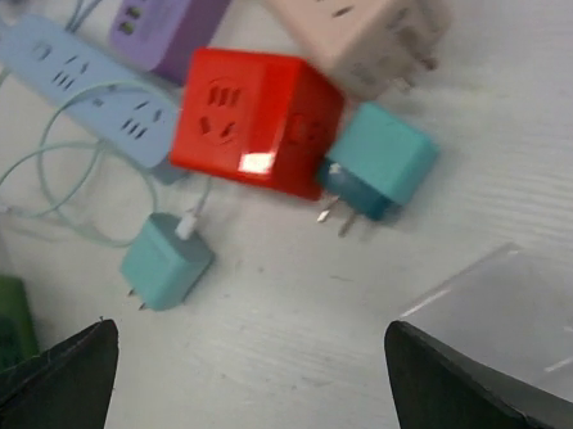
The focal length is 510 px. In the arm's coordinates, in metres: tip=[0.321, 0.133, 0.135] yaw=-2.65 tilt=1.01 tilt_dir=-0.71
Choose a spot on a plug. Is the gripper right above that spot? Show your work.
Plug: pixel (371, 171)
Where the gripper would land: (377, 315)
Offset right in the image: about 0.008 m
Offset up in the image: about 0.067 m
Image right, in the arm's axes = (cos(yaw), sin(yaw)) = (cos(-2.65), sin(-2.65)) = (-0.882, -0.472)
Image up, in the arm's axes = (-sin(yaw), cos(yaw)) = (0.472, -0.882)
Move = offset right * image right + offset up * image up = 0.008 * (-0.882, -0.472) + 0.067 * (0.472, -0.882) = (0.025, -0.063) m
Target = tip + move = (0.321, 0.133) + (0.025, -0.063) = (0.346, 0.070) m
Length of the move = sqrt(0.025^2 + (-0.063)^2) = 0.068 m
Lined up (within 0.02 m)? 0.068 >= 0.02, so no
